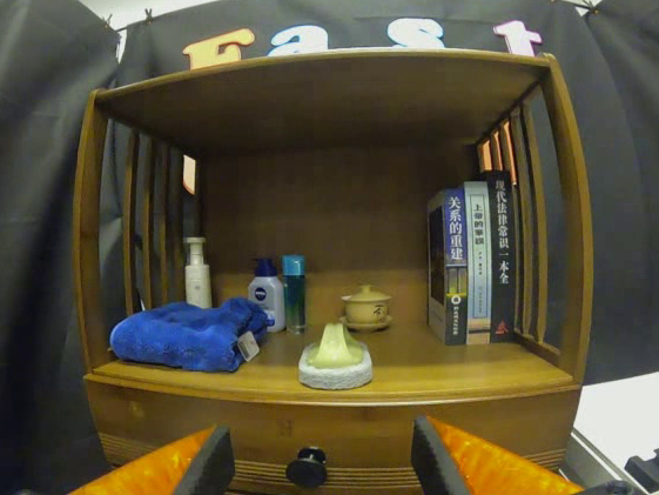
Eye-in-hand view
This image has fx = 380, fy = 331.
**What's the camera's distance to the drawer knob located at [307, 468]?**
Roughly 0.301 m

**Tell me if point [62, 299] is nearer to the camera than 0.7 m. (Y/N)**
N

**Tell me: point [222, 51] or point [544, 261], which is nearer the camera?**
Point [544, 261]

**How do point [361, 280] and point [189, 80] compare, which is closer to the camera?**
Point [189, 80]

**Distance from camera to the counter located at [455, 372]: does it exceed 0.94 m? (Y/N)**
N

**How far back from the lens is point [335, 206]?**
Roughly 0.732 m

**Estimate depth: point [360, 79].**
Roughly 0.430 m

